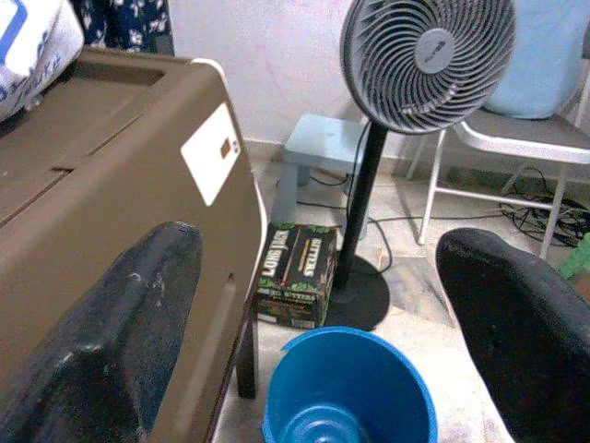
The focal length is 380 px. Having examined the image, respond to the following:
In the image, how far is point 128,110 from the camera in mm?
247

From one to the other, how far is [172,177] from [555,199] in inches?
51.57

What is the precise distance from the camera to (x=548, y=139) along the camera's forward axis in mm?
1030

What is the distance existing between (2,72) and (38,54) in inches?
1.78

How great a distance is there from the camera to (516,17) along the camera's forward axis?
21.52 inches

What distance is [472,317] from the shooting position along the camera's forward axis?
0.283 feet

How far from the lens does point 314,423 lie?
77.4cm

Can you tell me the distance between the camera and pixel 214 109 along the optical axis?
311mm

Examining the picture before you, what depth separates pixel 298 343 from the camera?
64.8 cm

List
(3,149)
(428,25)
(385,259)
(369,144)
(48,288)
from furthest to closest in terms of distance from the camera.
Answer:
(385,259) → (369,144) → (428,25) → (3,149) → (48,288)

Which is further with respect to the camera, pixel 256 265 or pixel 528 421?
pixel 256 265

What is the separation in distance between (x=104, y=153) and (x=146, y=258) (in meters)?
0.152

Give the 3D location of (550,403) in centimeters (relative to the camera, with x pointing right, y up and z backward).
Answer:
(4.3, -3.1, -6.3)

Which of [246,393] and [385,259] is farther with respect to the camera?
[385,259]

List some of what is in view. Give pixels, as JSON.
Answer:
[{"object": "bucket", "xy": [348, 389]}]

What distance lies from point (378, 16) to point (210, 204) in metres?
0.409

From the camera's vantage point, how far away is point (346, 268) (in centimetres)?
97.8

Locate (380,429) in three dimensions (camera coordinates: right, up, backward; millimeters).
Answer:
(159, -398, -715)
